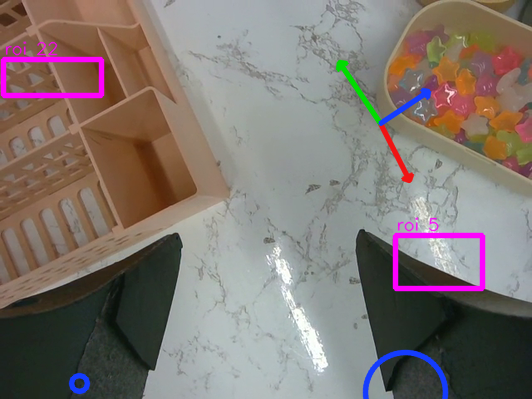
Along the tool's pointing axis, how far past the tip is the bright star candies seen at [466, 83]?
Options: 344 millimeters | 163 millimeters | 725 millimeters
163 millimeters
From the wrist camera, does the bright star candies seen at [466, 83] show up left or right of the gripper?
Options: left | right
right
